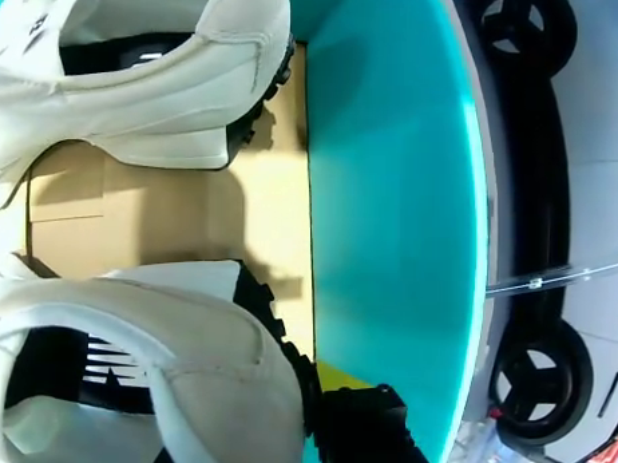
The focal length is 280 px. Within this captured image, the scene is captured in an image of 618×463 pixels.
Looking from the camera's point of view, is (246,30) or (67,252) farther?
(67,252)

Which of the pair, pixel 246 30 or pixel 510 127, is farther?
pixel 510 127

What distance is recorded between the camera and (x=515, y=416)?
137.5 cm

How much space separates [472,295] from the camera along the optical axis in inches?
3.26

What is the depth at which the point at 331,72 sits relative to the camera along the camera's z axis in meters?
0.167

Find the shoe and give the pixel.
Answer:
[138,367]

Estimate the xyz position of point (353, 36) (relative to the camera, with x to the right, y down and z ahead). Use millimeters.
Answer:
(27, -117, 139)

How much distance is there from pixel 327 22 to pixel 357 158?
0.116 metres

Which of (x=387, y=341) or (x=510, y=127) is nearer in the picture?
(x=387, y=341)

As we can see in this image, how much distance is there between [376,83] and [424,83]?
35 millimetres

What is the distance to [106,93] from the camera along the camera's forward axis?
0.241 ft

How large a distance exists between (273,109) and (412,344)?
0.581ft

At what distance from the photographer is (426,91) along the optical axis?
9.8cm

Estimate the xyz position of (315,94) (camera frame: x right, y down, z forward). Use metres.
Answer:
(0.005, -0.100, 0.190)

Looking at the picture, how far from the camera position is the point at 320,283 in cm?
19.1

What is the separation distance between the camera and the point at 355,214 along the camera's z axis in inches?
5.96

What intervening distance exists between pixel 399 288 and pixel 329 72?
0.468 feet

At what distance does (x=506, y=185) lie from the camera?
5.021 ft
